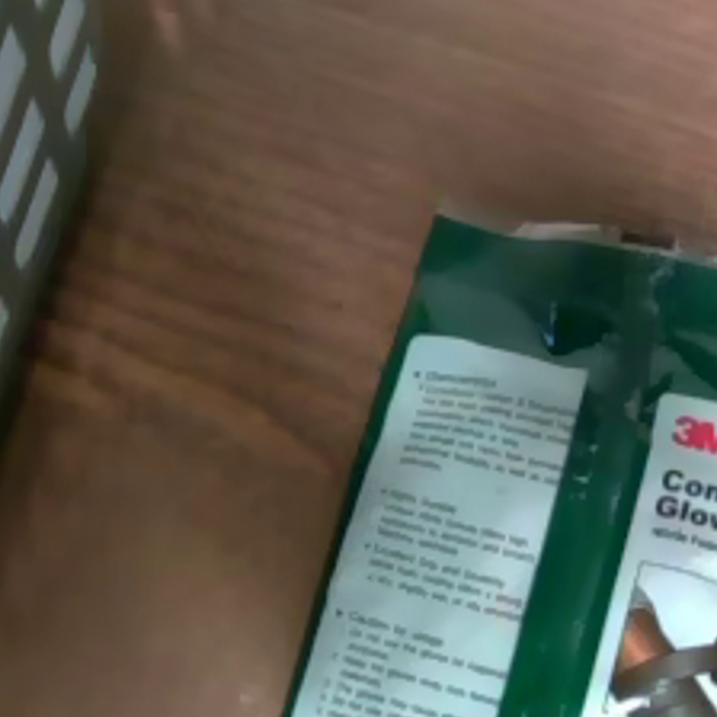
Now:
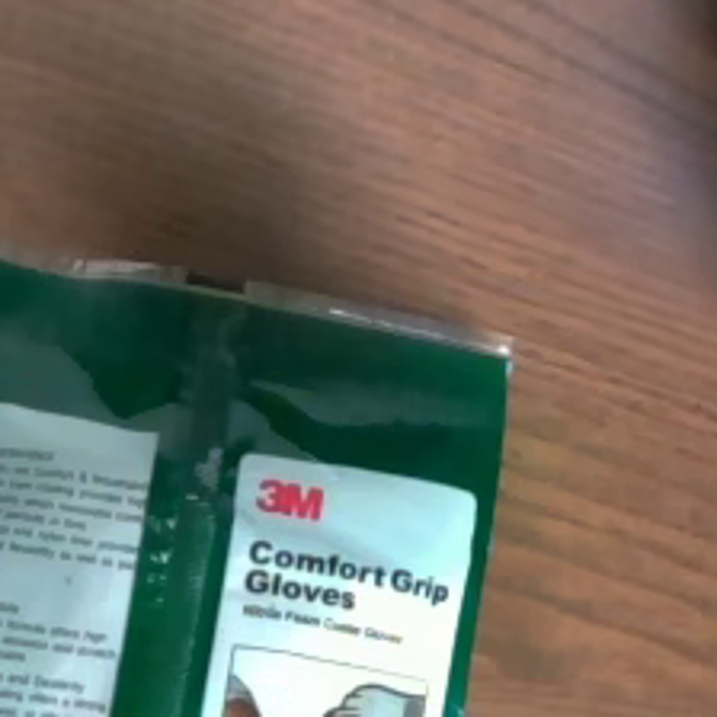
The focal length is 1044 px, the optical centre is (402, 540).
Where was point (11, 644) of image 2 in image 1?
[447, 540]
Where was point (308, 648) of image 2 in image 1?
[710, 572]
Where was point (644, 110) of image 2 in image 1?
out of view
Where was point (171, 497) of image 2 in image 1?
[595, 426]
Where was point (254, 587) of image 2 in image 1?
[663, 511]
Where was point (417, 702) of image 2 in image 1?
out of view
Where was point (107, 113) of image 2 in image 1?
[557, 100]
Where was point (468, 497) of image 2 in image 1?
out of view
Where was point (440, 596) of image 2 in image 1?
out of view
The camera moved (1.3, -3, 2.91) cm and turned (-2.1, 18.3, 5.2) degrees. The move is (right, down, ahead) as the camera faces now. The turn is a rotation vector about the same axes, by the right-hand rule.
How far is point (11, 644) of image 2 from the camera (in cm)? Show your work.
In image 1: (447, 540)
Lens distortion: small
Without the rotation = (447, 540) rotated by (2.1, -18.3, -5.2) degrees = (104, 512)
Parallax in y = 512 - 644 = -132 px
Pixels from centre = 512 - 540 = -28 px
Depth = (focal length * move down - pixels from centre * move ahead) / parallax = (1044 * (-3) - (-28) * 2.91) / (-132) = (-3132 - (-81.48)) / (-132) = -3050.52 / (-132) = 23.1 cm
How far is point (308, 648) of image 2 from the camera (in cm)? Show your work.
In image 1: (710, 572)
Lens distortion: small
Without the rotation = (710, 572) rotated by (2.1, -18.3, -5.2) degrees = (368, 521)
Parallax in y = 521 - 648 = -127 px
Pixels from centre = 521 - 540 = -19 px
Depth = (focal length * move down - pixels from centre * move ahead) / parallax = (1044 * (-3) - (-19) * 2.91) / (-127) = (-3132 - (-55.29)) / (-127) = -3076.71 / (-127) = 24.2 cm
